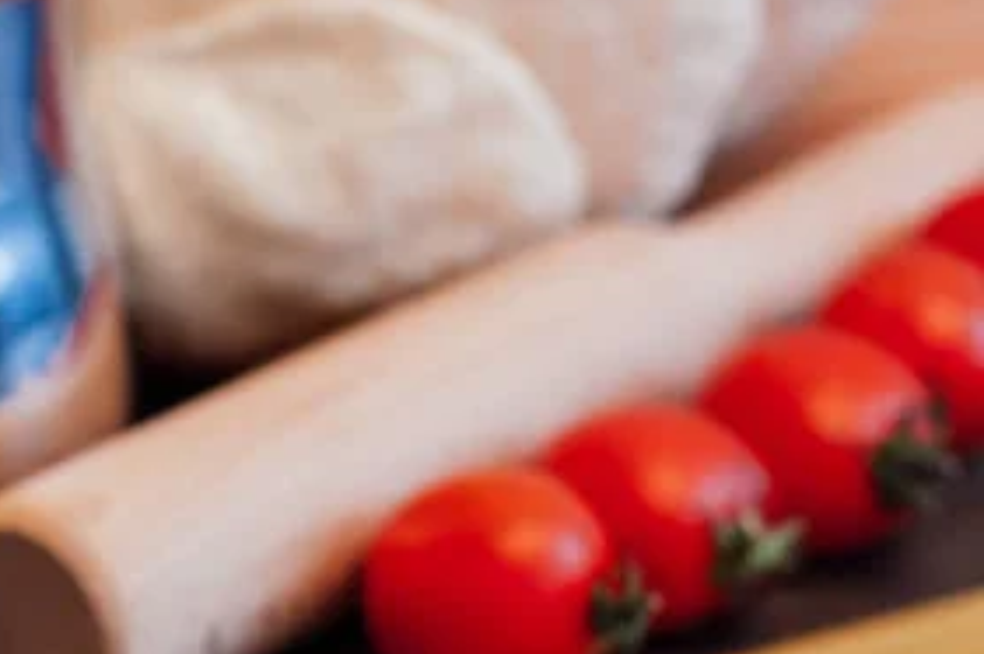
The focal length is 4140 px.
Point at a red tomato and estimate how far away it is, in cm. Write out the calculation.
Location: (499, 596)
Endpoints: (365, 592), (646, 599)
Size in pixels = sqrt((646 - 365)^2 + (599 - 592)^2) = 281 px
True size: about 4.0 cm
Depth = focal length * true size / size in pixels = 4140 * 4.0 / 281 = 58.9 cm
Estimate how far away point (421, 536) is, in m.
0.604
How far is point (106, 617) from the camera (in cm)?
57.9
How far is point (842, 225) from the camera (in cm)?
69.7
